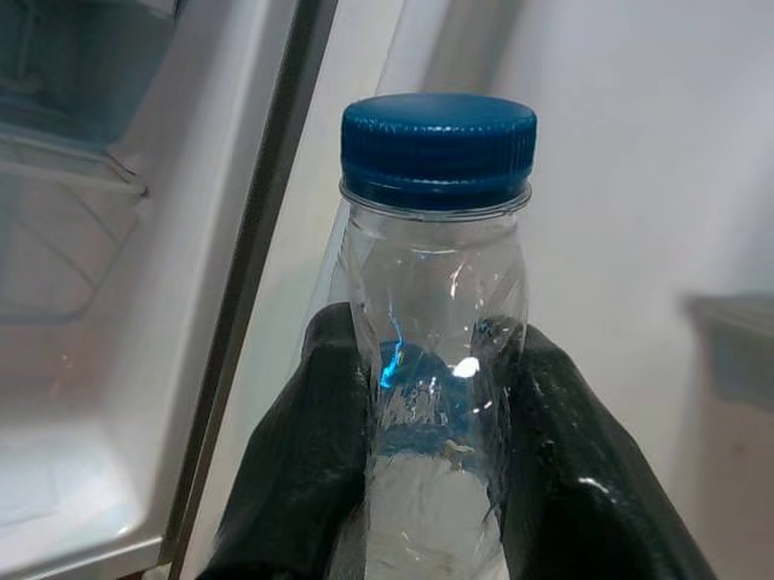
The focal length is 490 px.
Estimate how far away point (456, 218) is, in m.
0.071
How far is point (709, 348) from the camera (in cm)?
15.3
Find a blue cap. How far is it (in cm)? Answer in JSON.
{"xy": [438, 135], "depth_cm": 6.3}
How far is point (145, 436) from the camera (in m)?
0.288
